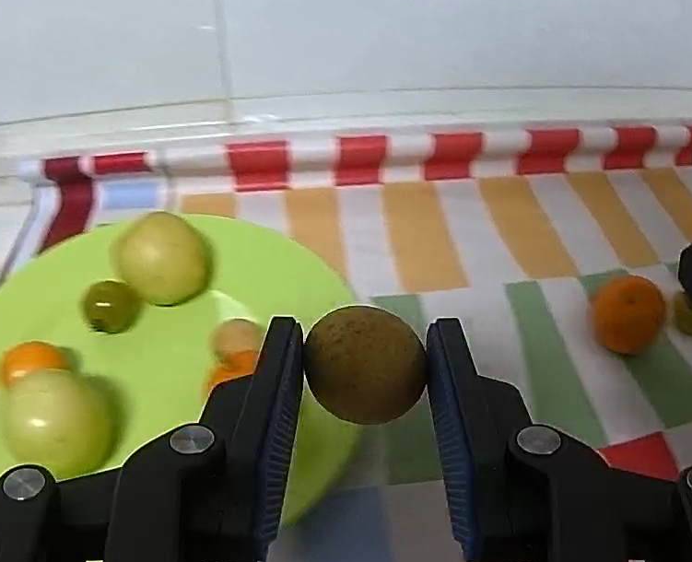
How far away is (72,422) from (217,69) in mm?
244

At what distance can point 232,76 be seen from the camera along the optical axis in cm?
35.5

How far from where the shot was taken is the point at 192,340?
289mm

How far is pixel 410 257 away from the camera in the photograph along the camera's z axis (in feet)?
1.12

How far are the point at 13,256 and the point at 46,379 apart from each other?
173 millimetres

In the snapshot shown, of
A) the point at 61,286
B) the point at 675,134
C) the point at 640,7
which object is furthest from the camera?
the point at 675,134

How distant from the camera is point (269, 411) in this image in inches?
3.52

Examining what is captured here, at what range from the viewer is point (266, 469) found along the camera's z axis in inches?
3.11

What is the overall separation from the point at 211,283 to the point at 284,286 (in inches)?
1.73

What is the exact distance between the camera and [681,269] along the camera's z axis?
0.13 m

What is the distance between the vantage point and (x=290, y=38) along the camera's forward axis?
1.115 feet

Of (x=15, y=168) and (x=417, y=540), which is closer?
(x=417, y=540)

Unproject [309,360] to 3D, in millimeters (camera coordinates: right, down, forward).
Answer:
(-8, 17, 116)

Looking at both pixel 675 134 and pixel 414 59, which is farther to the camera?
pixel 675 134

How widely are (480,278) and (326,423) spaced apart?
13.7cm

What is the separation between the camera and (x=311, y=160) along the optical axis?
0.38 meters

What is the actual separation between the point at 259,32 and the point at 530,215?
21.9 centimetres

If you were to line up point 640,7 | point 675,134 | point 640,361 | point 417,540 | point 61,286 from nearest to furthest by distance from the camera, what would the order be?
point 417,540 < point 640,361 < point 61,286 < point 640,7 < point 675,134

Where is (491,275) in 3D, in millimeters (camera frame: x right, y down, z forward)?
(86, -2, 329)

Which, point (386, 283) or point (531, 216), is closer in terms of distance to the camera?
point (386, 283)

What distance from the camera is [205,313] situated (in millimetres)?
301

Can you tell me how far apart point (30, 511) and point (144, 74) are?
0.34 m

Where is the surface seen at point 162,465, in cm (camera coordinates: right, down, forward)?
(-2.5, 2.6, 7.2)
